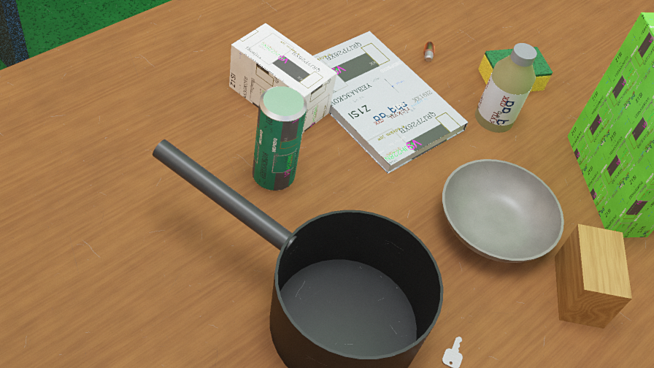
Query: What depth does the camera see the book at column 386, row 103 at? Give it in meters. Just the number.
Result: 1.005
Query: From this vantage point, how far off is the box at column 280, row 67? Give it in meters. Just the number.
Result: 0.934
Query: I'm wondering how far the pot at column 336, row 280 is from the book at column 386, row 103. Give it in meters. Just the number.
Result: 0.282
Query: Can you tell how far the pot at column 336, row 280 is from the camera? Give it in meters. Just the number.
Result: 0.840
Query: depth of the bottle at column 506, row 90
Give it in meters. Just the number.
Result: 0.964
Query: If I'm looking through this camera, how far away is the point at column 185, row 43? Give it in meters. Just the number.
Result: 1.046
